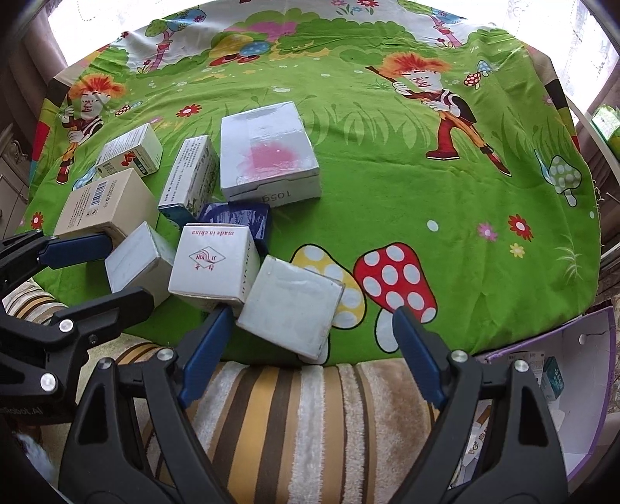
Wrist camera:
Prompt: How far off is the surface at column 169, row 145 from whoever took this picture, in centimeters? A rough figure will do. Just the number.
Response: 22

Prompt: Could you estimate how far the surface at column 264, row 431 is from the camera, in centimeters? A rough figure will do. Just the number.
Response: 7

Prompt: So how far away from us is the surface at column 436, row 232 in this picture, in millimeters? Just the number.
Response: 164

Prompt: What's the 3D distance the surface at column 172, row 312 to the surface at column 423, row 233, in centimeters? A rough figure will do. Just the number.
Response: 19

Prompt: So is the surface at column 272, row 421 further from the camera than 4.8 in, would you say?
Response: No.

